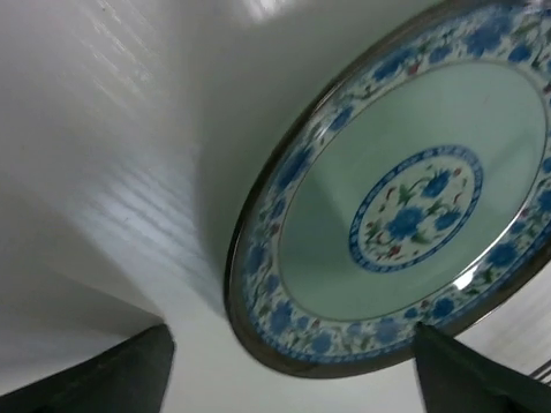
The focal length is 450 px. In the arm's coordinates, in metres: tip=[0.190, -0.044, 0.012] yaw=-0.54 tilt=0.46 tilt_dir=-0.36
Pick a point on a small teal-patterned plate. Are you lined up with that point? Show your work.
Small teal-patterned plate: at (409, 204)
Spot straight below the gripper: (280, 316)
Gap right in the picture: about 0.050 m
Gap up in the picture: about 0.028 m
Picture right, in the arm's axes = (cos(yaw), sin(yaw)) = (cos(-0.54), sin(-0.54)) = (0.858, -0.514)
Picture up, in the arm's axes = (-sin(yaw), cos(yaw)) = (0.514, 0.858)
Move = gap right * picture right + gap up * picture up = 0.050 * (0.858, -0.514) + 0.028 * (0.514, 0.858) = (0.057, -0.002) m
New position = tip + move = (0.190, -0.044) + (0.057, -0.002) = (0.247, -0.046) m
Distance to move = sqrt(0.057^2 + (-0.002)^2) = 0.057 m
Lined up (within 0.02 m)? 0.057 >= 0.02, so no
